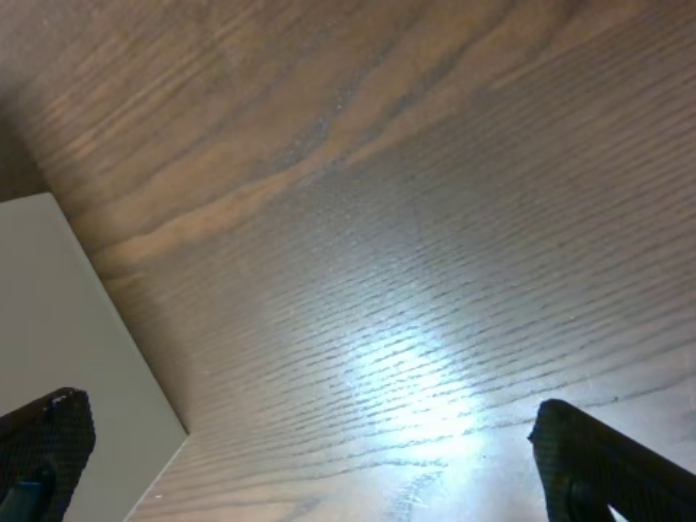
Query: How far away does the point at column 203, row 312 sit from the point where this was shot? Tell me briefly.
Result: The camera is separated from the point at column 203, row 312 by 27.8 cm.
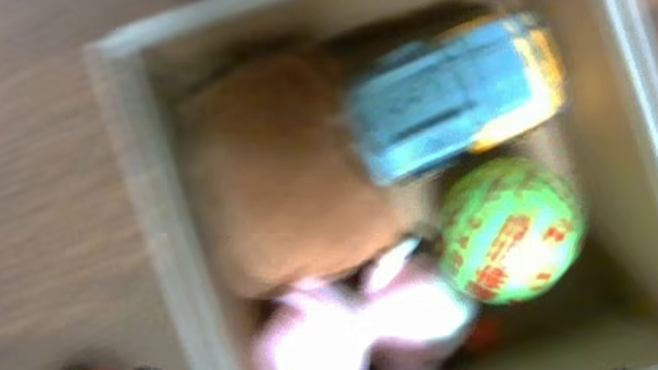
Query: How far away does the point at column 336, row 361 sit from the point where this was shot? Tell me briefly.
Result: The camera is separated from the point at column 336, row 361 by 22.1 cm.
